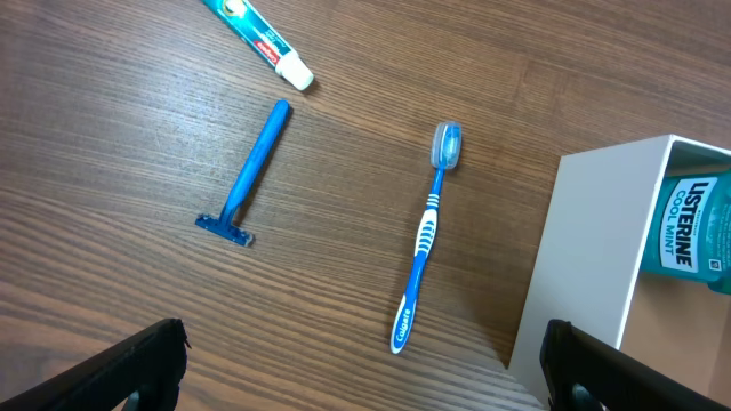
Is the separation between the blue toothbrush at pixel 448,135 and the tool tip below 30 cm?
yes
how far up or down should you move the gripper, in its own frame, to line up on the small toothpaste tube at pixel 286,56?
up: 5.2 cm
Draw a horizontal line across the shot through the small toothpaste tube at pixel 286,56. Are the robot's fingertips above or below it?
below
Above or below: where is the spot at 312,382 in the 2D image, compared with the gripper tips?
below
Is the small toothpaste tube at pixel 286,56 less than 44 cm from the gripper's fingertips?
yes
